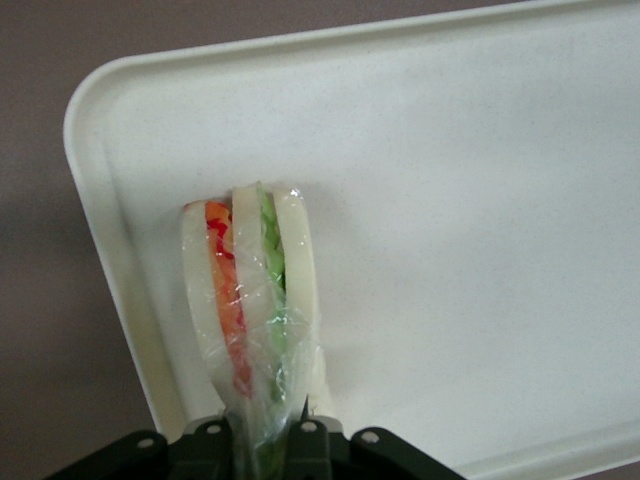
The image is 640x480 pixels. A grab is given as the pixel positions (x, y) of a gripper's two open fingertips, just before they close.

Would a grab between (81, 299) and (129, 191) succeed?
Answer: No

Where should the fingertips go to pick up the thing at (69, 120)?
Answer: [[85, 256], [130, 248]]

